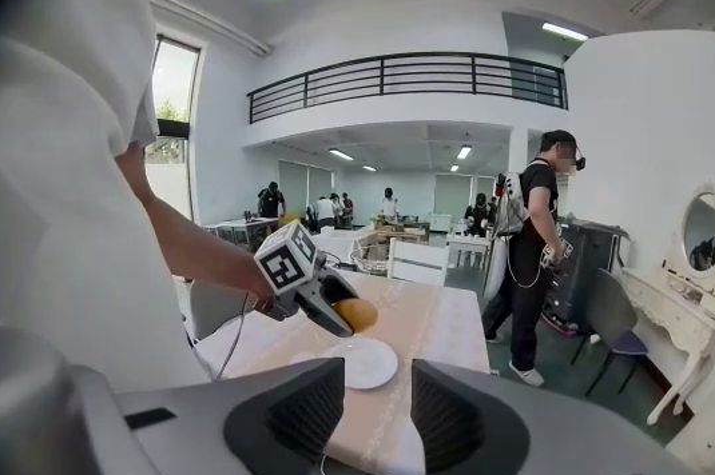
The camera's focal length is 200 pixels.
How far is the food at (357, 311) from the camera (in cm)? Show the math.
Physical size ≈ 6.1 cm
Opposite edges: (347, 299), (370, 326)
Apparent size = √((370 − 347)² + (326 − 299)²) = 35 px
Distance = focal length × physical size ÷ apparent size = 200 × 6.1 ÷ 35 = 34.9 cm
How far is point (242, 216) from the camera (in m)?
4.05
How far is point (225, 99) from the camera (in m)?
2.86
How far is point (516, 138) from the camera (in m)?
2.43
